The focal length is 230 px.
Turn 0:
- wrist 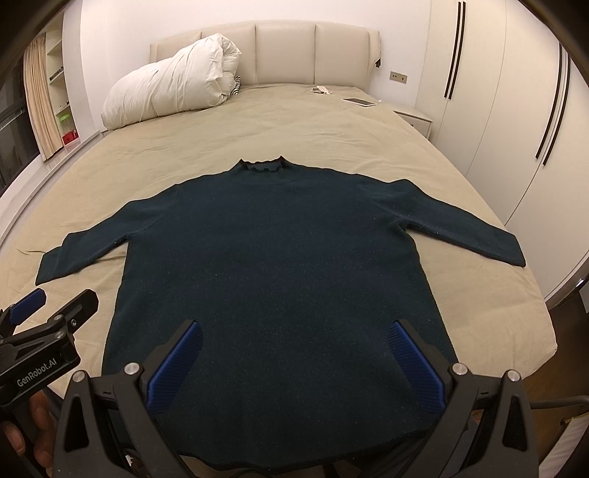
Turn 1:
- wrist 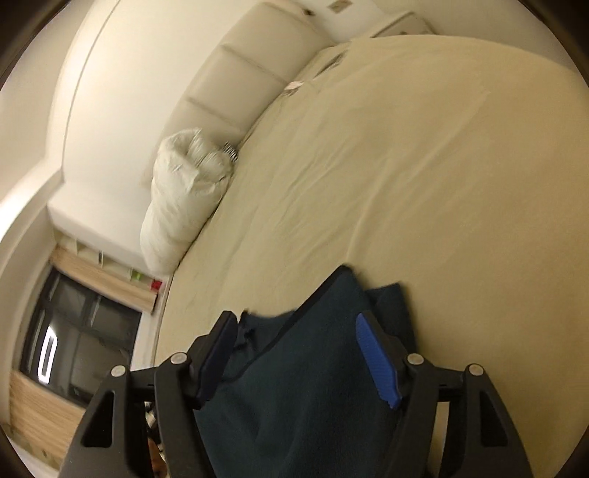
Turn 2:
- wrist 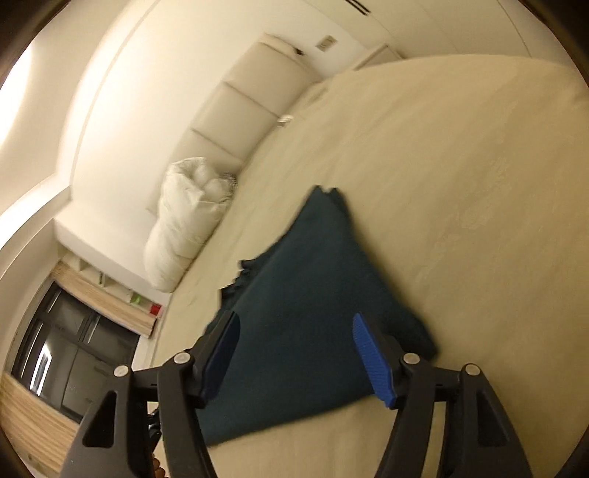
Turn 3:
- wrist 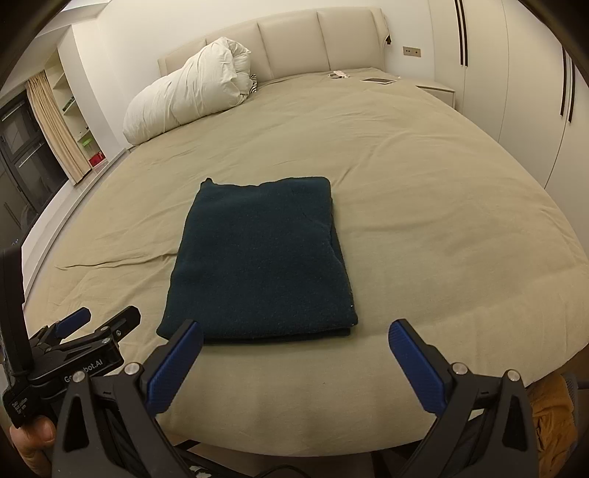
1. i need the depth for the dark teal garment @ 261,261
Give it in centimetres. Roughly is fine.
27 cm
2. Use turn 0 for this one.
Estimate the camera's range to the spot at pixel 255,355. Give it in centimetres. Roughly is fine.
22 cm
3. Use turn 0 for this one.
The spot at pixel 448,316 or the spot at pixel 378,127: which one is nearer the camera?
The spot at pixel 448,316
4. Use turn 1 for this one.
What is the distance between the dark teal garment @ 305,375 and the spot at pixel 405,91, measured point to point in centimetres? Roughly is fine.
39 cm
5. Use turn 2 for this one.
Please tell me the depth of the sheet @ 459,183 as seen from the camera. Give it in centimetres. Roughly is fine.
14 cm
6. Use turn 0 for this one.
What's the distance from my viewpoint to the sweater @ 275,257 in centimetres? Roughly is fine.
30 cm
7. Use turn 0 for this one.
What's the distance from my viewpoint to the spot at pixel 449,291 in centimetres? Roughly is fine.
28 cm
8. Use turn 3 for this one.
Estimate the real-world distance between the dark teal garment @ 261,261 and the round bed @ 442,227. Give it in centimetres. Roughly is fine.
25 cm
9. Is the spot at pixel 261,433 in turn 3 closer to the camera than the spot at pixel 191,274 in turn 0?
Yes
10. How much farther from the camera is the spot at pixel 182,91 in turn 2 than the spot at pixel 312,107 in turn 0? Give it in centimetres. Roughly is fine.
44 cm
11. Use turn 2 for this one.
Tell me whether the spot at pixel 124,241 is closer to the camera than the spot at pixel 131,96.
No
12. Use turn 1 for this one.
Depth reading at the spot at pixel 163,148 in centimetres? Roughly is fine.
99 cm
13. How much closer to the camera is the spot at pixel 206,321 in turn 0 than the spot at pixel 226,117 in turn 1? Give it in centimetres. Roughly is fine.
104 cm
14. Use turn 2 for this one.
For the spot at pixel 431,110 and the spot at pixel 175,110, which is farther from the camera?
The spot at pixel 175,110
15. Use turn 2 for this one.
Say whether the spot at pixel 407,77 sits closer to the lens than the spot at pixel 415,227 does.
No
